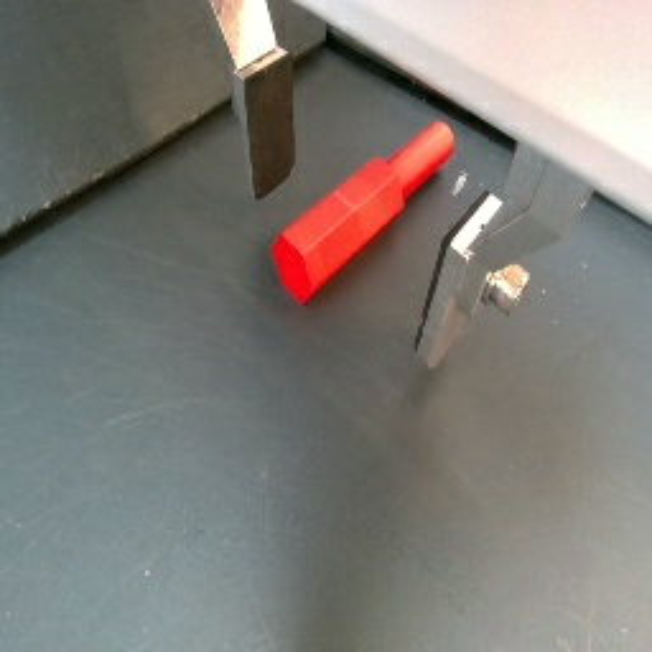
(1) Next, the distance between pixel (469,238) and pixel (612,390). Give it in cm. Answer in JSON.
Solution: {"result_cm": 7.9}
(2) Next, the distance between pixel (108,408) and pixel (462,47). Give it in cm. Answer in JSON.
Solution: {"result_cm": 12.5}
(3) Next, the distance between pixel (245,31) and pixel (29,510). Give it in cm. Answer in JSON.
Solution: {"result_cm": 13.4}
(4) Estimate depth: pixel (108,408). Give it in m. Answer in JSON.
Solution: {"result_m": 0.129}
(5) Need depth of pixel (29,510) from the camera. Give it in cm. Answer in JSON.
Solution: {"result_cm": 11.2}
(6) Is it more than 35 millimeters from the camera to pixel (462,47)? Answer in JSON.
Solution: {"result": true}
